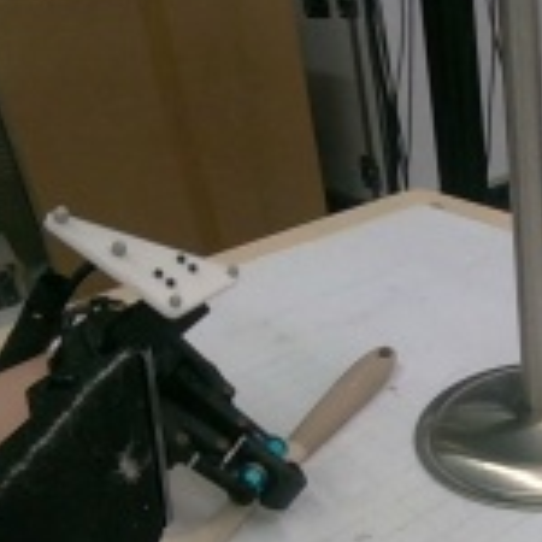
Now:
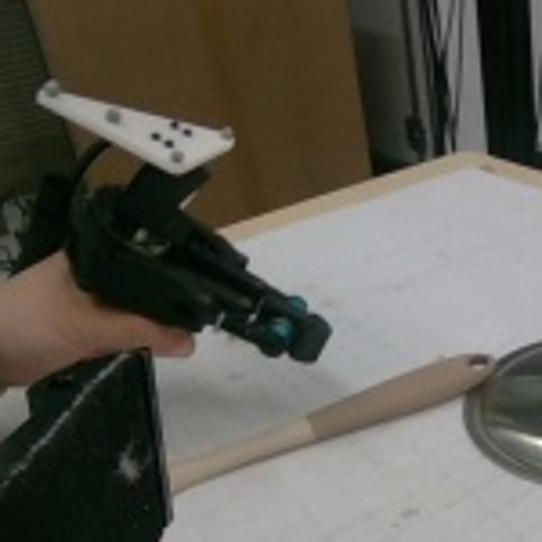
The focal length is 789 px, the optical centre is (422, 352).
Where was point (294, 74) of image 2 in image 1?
[248, 115]
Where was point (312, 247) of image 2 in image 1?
[267, 283]
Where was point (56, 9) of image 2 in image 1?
[8, 53]
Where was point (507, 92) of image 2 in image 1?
[458, 130]
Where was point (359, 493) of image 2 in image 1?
[314, 520]
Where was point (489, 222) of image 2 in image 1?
[439, 257]
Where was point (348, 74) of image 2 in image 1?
[302, 114]
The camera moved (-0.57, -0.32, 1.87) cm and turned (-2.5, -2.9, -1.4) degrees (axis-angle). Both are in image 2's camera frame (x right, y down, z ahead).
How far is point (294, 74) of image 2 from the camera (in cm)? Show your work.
In image 1: (248, 115)
Lens distortion: small
With the camera's turn undone = (248, 115) rotated by (2.5, 2.9, 1.4) degrees = (294, 76)
Disparity in y = 76 − 74 = 2 px, too small to triangulate
Depth by eye ≈ 220.0 cm
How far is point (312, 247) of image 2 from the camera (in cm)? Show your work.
In image 1: (267, 283)
Lens distortion: small
With the camera's turn undone = (267, 283) rotated by (2.5, 2.9, 1.4) degrees = (310, 246)
Disparity in x = 310 − 312 = -2 px, too small to triangulate
Depth by eye ≈ 70.2 cm
